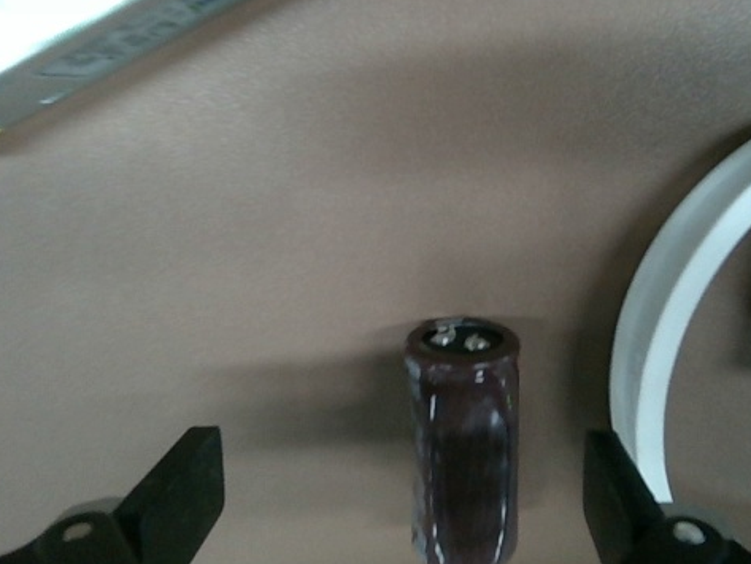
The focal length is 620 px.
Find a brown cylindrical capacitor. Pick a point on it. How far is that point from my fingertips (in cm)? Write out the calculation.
Where the fingertips would meet: at (403, 463), depth ≈ 16.4 cm
Brown cylindrical capacitor: at (464, 444), depth ≈ 15.2 cm
Ahead = object depth − fingertip depth = 15.2 − 16.4 = -1.2 cm
Right of the fingertips ≈ 1.6 cm
Down from the fingertips ≈ -1.0 cm
Straight-line distance = √(ahead² + right² + down²) = √((-1.2)² + 1.6² + (-1.0)²) = 2.2 cm
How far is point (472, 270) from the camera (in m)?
0.170
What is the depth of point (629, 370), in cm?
16.2
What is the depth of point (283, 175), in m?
0.163
